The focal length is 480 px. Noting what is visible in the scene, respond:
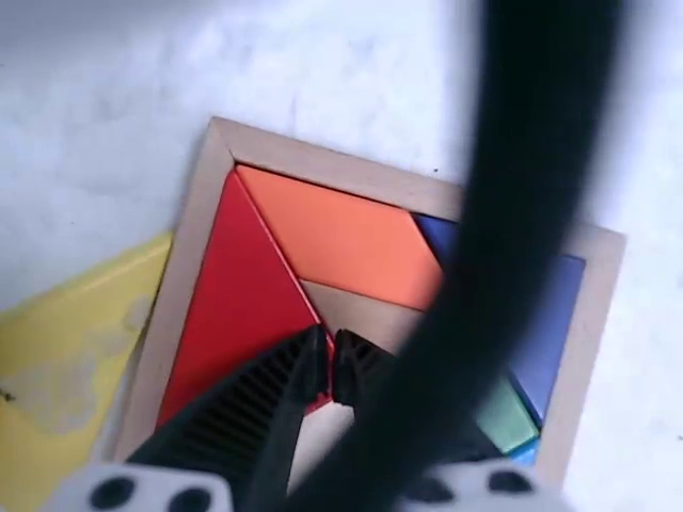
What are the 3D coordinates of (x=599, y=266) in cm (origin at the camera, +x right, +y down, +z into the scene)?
(7.7, 0.5, 14.3)

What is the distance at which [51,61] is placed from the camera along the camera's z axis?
148 mm

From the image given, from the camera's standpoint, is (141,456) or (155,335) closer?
(141,456)

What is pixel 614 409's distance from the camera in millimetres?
146

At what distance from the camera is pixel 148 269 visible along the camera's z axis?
5.76 inches

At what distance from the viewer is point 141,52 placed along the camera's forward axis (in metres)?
0.147

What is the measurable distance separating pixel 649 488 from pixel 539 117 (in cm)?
11.8

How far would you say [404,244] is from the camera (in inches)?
5.58

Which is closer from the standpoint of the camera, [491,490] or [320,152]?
[491,490]

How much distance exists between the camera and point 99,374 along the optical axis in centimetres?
14.8

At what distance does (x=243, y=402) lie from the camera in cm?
9.6

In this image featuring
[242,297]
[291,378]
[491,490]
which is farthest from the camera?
[242,297]

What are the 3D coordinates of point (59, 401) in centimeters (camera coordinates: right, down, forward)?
(-8.4, 4.7, 14.8)

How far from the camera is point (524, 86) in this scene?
0.467 feet

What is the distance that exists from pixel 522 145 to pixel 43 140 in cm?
14.5

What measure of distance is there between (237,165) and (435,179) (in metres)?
0.059

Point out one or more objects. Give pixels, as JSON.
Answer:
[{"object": "black cable", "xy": [524, 160]}]

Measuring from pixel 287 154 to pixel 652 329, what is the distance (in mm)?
120
